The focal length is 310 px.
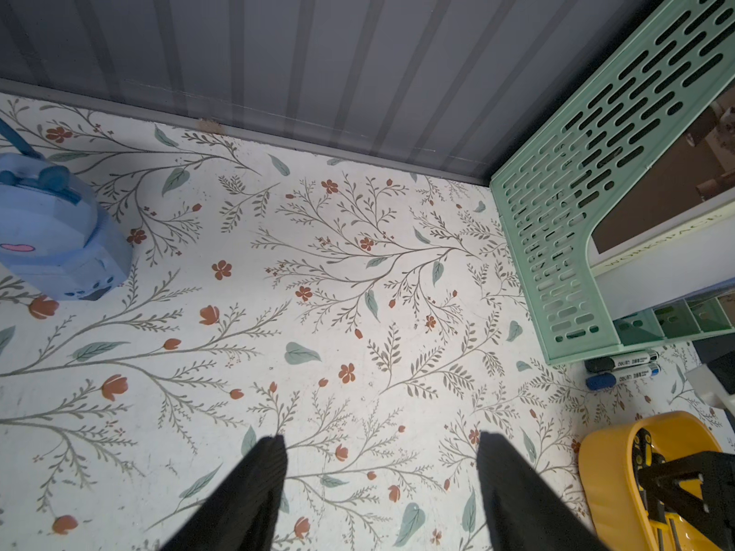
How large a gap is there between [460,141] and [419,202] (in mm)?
105

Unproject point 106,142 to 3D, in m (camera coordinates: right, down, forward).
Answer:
(-0.229, -0.110, 0.280)

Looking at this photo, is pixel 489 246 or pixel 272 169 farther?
pixel 489 246

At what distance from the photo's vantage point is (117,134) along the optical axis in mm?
286

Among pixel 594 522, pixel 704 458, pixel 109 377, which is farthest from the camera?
pixel 594 522

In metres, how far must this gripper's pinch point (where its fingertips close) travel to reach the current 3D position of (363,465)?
0.187

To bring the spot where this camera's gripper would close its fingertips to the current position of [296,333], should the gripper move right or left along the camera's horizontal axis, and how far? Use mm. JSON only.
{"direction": "left", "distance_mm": 65}

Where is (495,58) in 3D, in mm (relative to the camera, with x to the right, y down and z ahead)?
(133, -210, 315)

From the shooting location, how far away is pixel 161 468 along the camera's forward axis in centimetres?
21.2

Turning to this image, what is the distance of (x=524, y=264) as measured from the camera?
39.2cm

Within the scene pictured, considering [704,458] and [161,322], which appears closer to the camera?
[161,322]

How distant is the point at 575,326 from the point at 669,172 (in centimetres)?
15.8

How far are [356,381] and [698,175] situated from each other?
0.324m

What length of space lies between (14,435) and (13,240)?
4.59 inches

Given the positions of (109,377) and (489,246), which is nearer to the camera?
(109,377)

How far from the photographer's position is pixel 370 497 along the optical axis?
24.8 centimetres

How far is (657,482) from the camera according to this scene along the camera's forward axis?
30.4 cm

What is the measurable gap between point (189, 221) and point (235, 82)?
144 mm

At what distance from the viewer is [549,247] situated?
362 millimetres

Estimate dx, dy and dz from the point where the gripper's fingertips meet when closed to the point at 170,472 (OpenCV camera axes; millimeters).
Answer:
(-136, 74, 118)

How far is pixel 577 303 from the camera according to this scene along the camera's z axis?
0.330 metres

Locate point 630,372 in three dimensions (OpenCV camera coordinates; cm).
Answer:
(34.3, 11.8, 39.0)

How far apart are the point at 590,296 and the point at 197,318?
377 millimetres

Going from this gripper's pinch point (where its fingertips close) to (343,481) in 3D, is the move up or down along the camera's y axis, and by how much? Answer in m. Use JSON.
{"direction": "down", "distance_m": 0.103}

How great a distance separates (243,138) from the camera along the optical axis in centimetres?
33.9

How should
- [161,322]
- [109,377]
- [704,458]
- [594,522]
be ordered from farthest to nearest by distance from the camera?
[594,522]
[704,458]
[161,322]
[109,377]

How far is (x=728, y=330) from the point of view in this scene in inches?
14.53
